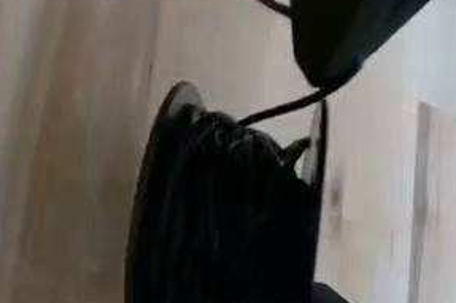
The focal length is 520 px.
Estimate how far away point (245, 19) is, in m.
0.179
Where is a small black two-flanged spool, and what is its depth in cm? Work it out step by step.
Pixel: (191, 292)
Edge pixels: (132, 220), (317, 242)
Size in the image = sqrt((317 - 132)^2 + (242 - 220)^2) = 186 px
Real size ≈ 3.4 cm
Depth = focal length * real size / size in the image = 520 * 3.4 / 186 = 9.5 cm
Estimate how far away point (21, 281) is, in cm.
13.2
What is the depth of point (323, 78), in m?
0.103
